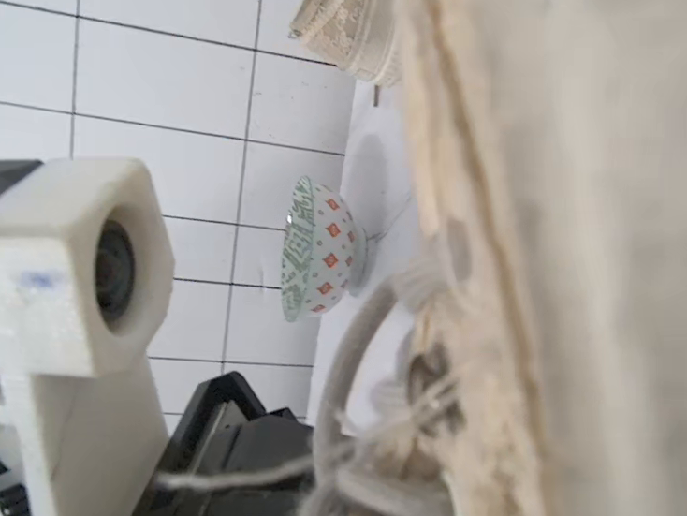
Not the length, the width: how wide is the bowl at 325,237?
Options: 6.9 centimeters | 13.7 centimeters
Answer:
6.9 centimeters
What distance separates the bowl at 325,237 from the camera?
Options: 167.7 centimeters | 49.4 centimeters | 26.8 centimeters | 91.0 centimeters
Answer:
49.4 centimeters
